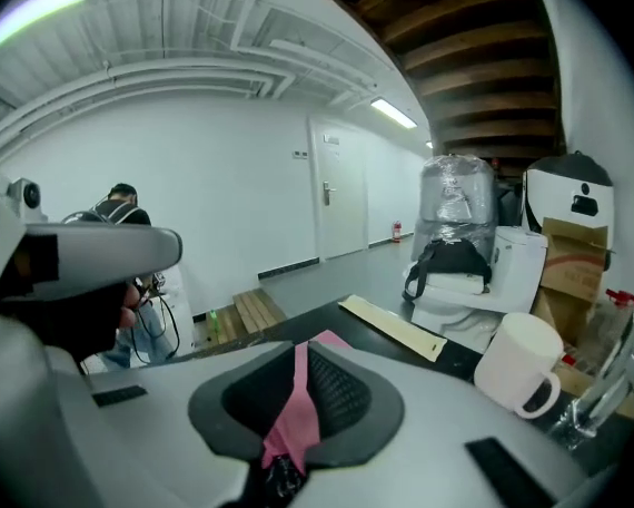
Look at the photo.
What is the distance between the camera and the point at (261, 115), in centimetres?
Maybe 158.9 centimetres.
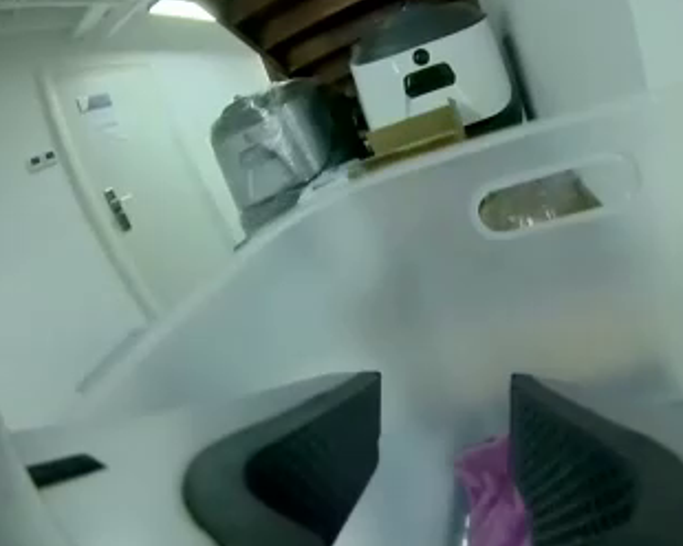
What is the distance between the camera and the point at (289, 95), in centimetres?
Maybe 126.0 centimetres.
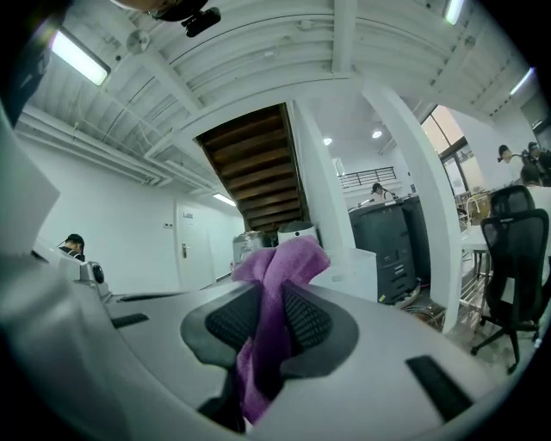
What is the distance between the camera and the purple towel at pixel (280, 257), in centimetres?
Maybe 11.3 centimetres.
